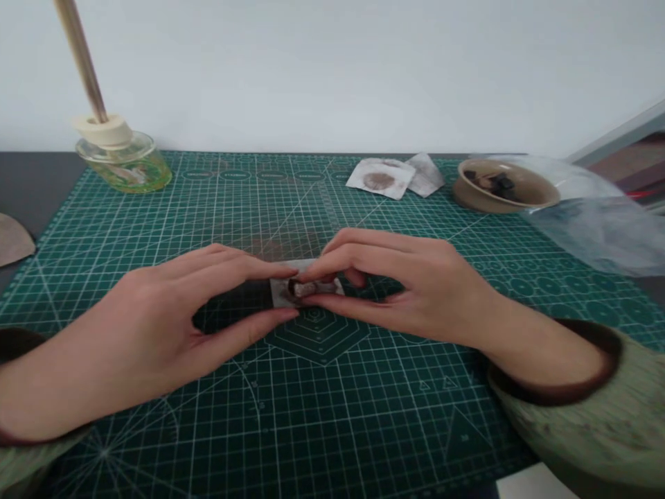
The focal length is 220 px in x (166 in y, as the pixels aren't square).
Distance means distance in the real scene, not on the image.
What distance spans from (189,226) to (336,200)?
0.18 m

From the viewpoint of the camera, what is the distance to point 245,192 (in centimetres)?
24.9

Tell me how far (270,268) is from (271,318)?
0.04 metres

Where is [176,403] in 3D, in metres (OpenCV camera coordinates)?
(-0.101, 0.135, 0.122)

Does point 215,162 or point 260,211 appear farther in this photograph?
point 215,162

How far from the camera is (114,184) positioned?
0.613ft

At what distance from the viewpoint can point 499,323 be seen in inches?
5.67

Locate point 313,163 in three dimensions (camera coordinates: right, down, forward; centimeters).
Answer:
(-2.9, -16.4, 31.5)

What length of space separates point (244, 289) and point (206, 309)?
37 mm

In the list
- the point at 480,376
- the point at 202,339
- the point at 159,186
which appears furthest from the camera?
the point at 159,186

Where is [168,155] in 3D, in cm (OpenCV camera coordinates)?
(-21.9, -16.9, 25.2)

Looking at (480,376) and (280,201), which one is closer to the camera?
(480,376)

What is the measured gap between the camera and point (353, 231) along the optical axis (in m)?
0.15

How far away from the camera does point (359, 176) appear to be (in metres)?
0.30

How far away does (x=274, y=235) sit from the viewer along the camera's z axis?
22.3 cm

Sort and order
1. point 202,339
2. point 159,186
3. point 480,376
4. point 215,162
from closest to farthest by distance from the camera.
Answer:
point 202,339 → point 480,376 → point 159,186 → point 215,162

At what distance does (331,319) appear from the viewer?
185 millimetres

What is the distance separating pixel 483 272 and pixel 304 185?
0.771 ft

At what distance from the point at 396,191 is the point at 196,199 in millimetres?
250

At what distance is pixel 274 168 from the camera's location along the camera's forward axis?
0.29m

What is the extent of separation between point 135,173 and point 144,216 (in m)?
0.06

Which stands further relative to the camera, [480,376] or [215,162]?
[215,162]

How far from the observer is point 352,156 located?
35.0 centimetres
